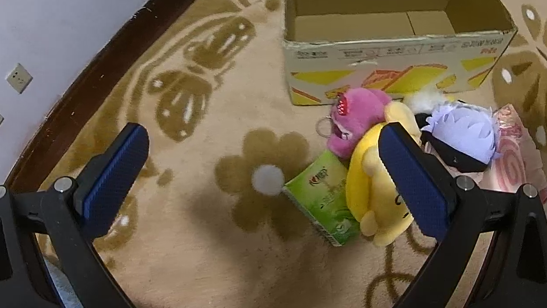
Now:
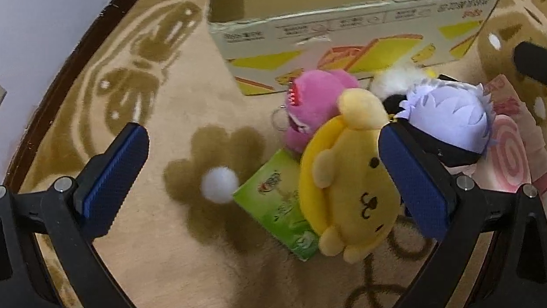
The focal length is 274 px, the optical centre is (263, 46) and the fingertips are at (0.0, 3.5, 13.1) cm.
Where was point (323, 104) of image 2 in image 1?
[366, 115]
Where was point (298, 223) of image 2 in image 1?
[339, 211]
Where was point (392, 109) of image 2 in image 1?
[419, 123]
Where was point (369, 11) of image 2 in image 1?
[410, 43]
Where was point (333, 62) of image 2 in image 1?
[375, 82]
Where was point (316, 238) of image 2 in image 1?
[354, 223]
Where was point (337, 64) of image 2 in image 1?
[377, 84]
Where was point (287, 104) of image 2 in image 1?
[334, 114]
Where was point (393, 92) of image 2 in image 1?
[420, 110]
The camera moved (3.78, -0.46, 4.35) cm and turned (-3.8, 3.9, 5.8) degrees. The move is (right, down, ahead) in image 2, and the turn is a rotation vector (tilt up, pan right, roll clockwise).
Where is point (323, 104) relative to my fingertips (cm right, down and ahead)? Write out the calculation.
Same point in image 1: (366, 115)
Lens distortion: too large to triangulate
Depth by eye: about 20.0 cm
Right of the camera: about 4.5 cm
Down from the camera: about 4.4 cm
From the fingertips = (right, down, depth) - fingertips = (4.5, 4.4, 20.0) - (0.0, 3.5, 13.1) = (4.5, 0.9, 6.9) cm
Would closing now pinch that exact spot? no
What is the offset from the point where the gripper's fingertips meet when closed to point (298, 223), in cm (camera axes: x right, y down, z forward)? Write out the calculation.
Same point in image 1: (339, 211)
Lens distortion: large, but it mostly cancels out here
Corrected for the turn = (339, 211) rotated by (3.8, -3.9, -5.8) degrees = (331, 178)
Disparity in y = 178 - 223 = -45 px
Pixels from centre = 178 - 46 = 132 px
Depth = (focal length * move down - pixels from centre * move ahead) / disparity = (274 * (-0.46) - 132 * 4.35) / (-45) = (-126.04 - 574.2) / (-45) = -700.24 / (-45) = 15.6 cm
Right of the camera: about 2.3 cm
Down from the camera: about 12.0 cm
From the fingertips = (right, down, depth) - fingertips = (2.3, 12.0, 15.6) - (0.0, 3.5, 13.1) = (2.3, 8.5, 2.5) cm
Would closing now pinch that exact spot? no
